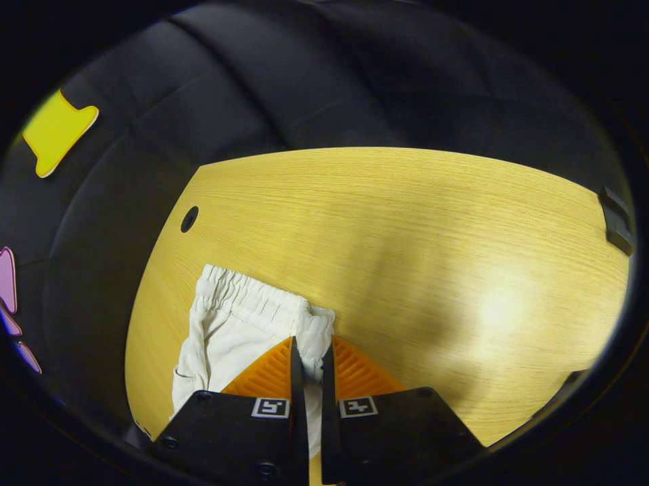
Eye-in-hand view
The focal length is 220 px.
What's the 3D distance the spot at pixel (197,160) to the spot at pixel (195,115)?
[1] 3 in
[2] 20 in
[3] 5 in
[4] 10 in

3

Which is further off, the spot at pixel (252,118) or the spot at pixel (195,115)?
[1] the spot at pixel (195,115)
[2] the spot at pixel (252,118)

2

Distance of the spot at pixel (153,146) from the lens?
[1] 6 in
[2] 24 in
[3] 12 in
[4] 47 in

3

